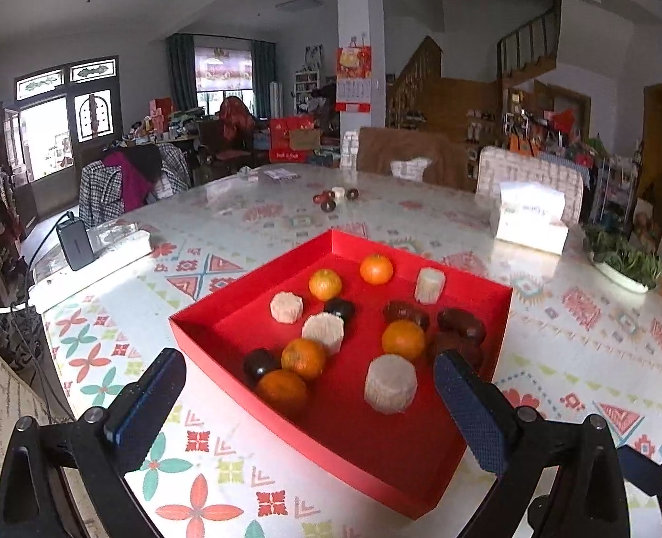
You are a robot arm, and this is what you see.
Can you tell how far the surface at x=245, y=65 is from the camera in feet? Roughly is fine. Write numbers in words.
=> Seventeen feet
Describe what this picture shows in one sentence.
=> A gripper's two dark fingers reach toward a red tray holding small orange citrus fruits, dark fruits and pale round pieces, with a cluttered living space behind.
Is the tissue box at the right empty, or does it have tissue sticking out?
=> Tissue sticking out
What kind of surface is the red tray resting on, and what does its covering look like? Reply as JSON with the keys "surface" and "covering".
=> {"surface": "table", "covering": "white with colourful patterns"}
